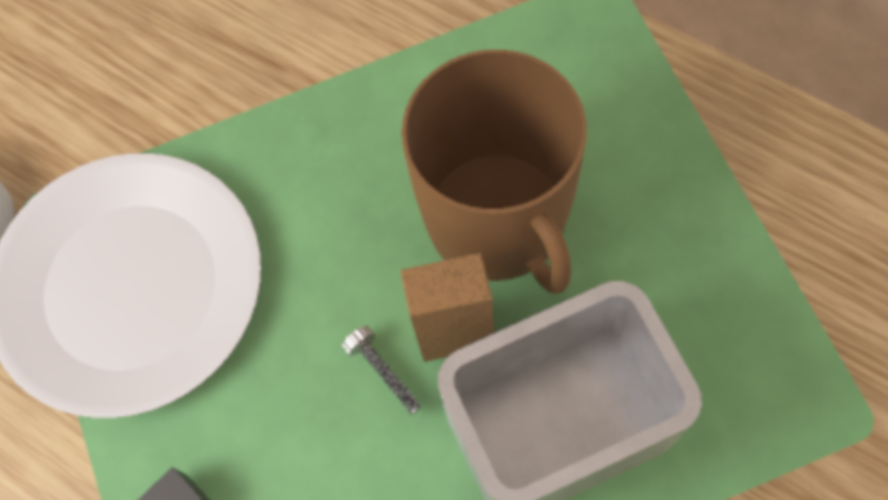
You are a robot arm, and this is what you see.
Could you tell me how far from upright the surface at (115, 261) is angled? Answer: 90 deg.
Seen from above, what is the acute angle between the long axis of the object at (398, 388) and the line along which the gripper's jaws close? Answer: 50 deg.
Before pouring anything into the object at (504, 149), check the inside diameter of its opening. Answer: 9 cm.
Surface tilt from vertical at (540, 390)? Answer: 90 deg.
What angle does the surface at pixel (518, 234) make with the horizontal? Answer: 89 deg.
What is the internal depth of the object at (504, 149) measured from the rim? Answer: 10 cm.
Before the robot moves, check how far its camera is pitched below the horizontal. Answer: 68 deg.
